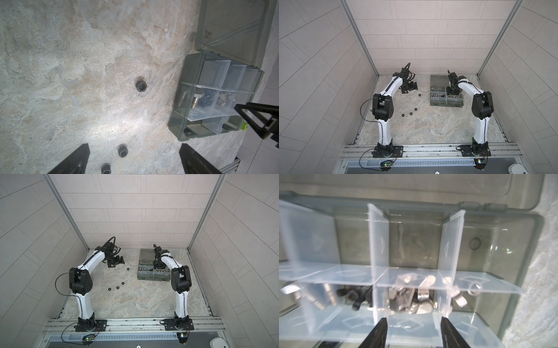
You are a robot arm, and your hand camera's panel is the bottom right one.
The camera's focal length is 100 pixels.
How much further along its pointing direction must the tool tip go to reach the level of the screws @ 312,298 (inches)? about 1.4 in
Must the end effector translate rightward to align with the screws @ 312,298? no
